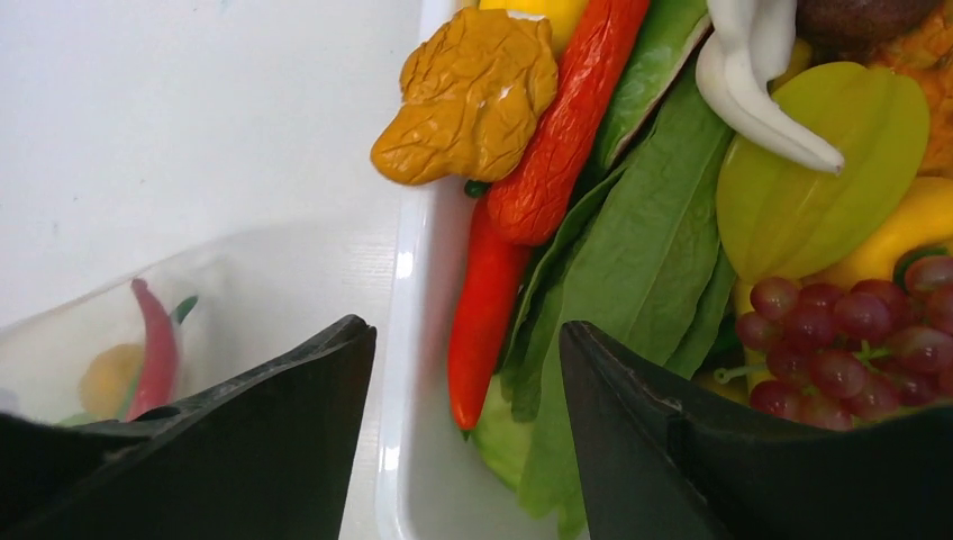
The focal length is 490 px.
- the long red chili @ (498,259) lateral position vs fingertips (cm): right: 1.5
- the white tub @ (445,501) lateral position vs fingertips (cm): left: 1.1
- forward gap from the gripper tips along the approach axis to the long red chili @ (498,259) (cm): 7.4
- the white tub @ (445,501) camera range (cm): 23.3
